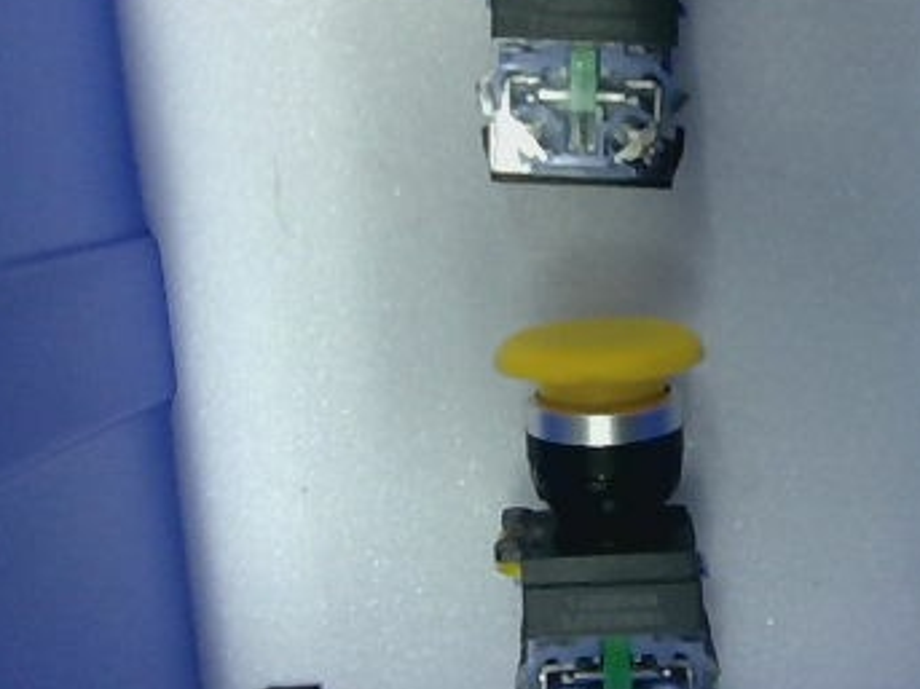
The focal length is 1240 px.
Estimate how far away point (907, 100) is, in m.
0.246
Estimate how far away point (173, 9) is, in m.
0.246
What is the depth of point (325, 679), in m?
0.256
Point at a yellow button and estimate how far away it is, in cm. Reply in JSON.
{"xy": [594, 365], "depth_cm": 22.2}
